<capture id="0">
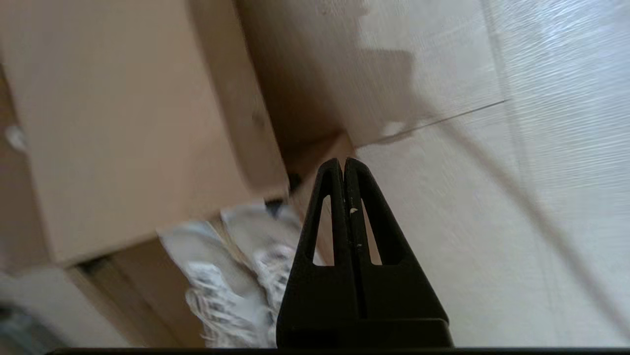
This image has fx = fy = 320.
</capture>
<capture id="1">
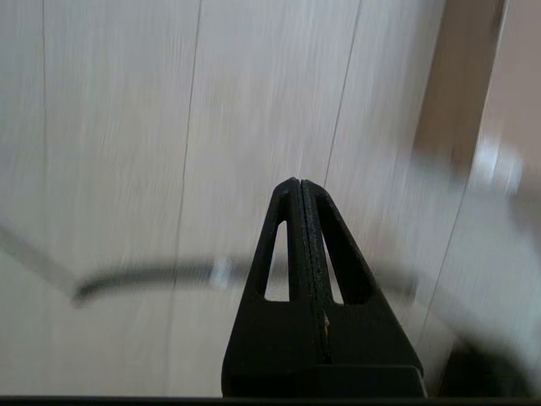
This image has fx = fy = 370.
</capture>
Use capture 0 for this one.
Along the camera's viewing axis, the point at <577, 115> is 0.235m out.
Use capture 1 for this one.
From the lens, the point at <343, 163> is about 0.551m away.
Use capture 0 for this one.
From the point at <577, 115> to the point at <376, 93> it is 0.152m.
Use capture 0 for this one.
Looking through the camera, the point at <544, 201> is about 0.274m away.
